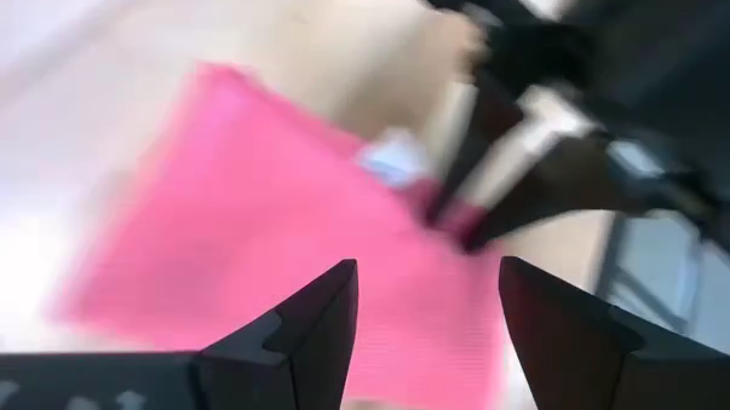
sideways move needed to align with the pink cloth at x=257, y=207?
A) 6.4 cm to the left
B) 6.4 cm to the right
A) 6.4 cm to the left
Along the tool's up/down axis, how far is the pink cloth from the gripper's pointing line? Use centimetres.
0.2 cm up
